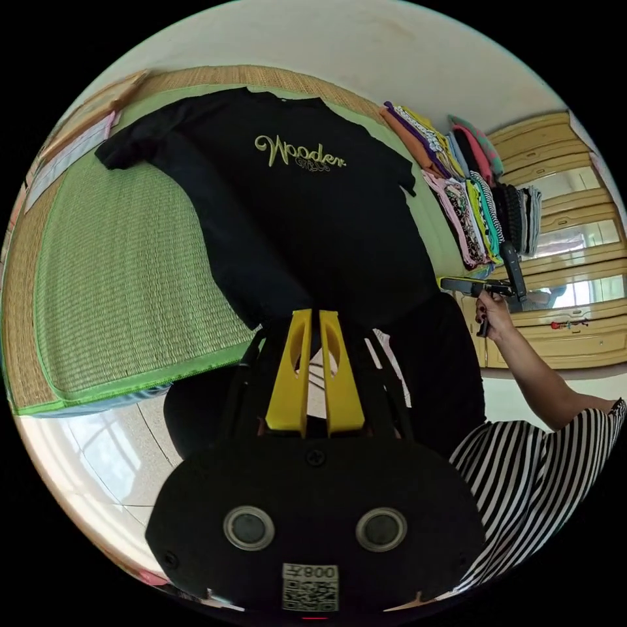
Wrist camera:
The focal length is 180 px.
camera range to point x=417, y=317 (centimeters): 59.3
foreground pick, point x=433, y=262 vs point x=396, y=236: point x=396, y=236
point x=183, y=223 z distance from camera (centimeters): 26.4
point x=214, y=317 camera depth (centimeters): 28.0
